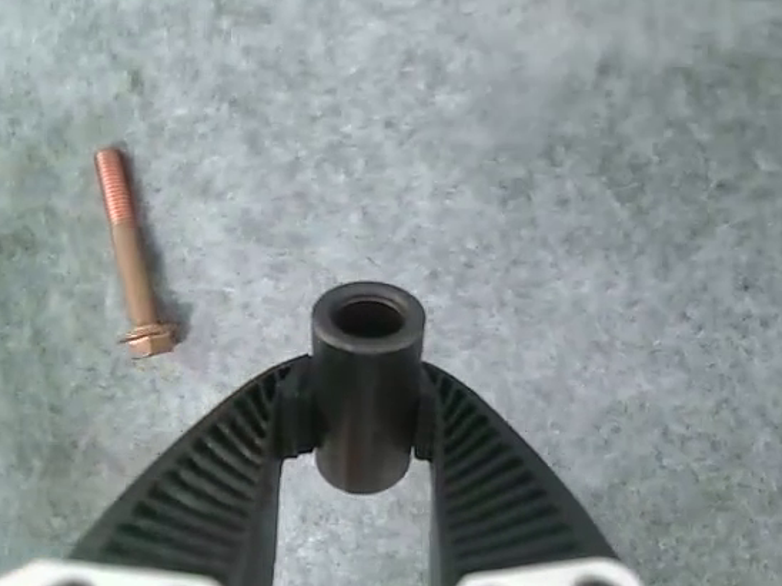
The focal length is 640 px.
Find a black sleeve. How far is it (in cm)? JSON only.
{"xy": [367, 387], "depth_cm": 11.1}
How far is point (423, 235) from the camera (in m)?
0.218
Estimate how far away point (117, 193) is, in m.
0.225
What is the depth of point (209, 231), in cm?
22.9
